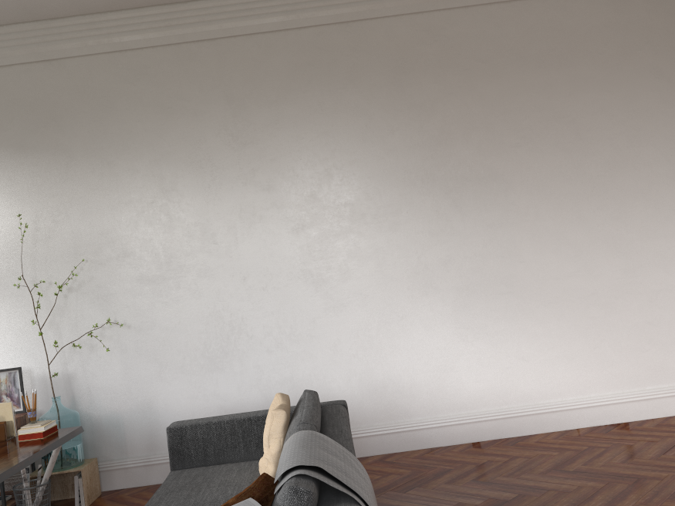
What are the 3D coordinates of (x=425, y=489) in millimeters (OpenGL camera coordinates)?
(594, -1600, -4625)

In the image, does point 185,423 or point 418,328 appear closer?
point 185,423

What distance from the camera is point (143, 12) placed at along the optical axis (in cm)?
579

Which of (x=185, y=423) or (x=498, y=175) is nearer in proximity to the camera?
(x=185, y=423)

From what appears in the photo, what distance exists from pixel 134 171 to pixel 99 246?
0.70 m

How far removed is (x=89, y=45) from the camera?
5.78m

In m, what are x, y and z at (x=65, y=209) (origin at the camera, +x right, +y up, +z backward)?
(-2.30, 0.37, -5.73)

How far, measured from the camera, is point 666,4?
233 inches

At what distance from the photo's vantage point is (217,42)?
582cm

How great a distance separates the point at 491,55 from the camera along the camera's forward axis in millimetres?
5867

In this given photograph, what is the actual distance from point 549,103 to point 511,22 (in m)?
0.77

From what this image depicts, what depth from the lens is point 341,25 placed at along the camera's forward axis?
585 cm

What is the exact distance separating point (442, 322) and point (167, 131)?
2.82 m

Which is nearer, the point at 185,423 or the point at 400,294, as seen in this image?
the point at 185,423

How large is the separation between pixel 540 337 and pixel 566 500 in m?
1.88

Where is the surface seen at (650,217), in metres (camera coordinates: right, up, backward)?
(2.65, 0.30, -5.84)

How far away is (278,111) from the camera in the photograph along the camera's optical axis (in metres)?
5.81

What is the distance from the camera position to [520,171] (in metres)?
5.83

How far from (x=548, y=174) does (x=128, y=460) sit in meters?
4.26

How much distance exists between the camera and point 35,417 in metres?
4.29

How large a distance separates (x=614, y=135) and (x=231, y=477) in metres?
4.19
